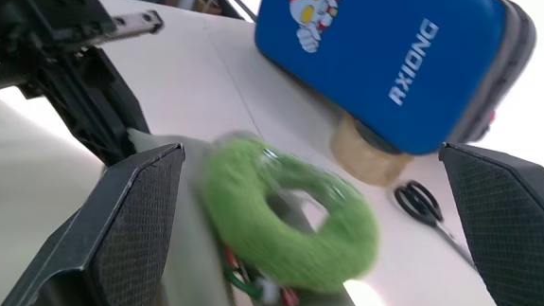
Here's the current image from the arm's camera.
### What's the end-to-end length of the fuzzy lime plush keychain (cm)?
8

